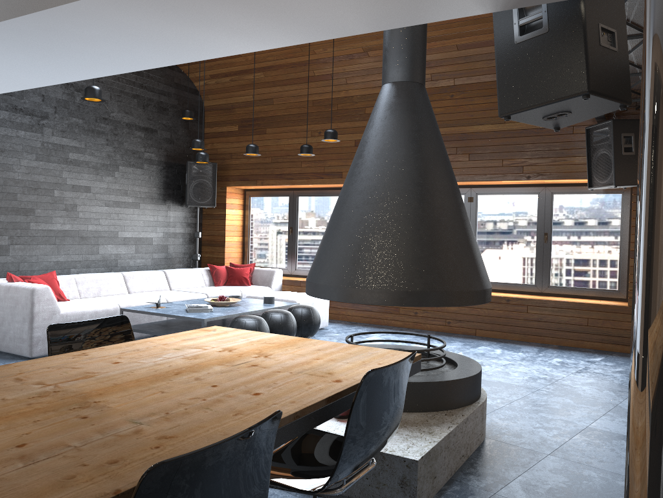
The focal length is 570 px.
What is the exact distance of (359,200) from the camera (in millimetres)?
3445

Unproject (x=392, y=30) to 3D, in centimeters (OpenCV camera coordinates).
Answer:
(39, -137, 362)

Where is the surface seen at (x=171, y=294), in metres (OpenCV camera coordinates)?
(-1.96, 0.57, 7.01)

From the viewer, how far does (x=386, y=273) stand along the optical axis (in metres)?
3.21

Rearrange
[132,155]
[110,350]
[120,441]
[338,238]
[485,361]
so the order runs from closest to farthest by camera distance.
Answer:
[120,441], [110,350], [338,238], [485,361], [132,155]

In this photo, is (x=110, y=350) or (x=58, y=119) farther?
(x=58, y=119)

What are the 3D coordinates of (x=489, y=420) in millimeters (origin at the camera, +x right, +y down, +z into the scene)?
(1076, 1177, 3918)

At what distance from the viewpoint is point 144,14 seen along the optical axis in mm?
2704

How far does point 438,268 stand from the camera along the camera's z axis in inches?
127

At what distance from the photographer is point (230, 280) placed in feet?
27.6

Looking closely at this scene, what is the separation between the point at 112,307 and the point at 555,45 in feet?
16.6

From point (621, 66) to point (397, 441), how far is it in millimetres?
1999

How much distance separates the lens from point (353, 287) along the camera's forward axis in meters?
3.25

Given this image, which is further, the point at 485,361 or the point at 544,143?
the point at 544,143

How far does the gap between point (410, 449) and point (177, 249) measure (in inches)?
278

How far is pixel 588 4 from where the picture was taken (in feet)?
7.98

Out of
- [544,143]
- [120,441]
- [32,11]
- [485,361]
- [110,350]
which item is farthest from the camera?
[544,143]

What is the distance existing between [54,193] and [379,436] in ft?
21.4

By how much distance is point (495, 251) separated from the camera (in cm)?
763

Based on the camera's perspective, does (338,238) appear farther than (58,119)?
No

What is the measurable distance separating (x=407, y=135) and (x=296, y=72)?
5.31m

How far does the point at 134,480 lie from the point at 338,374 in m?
1.03

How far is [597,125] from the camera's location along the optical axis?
6098 millimetres
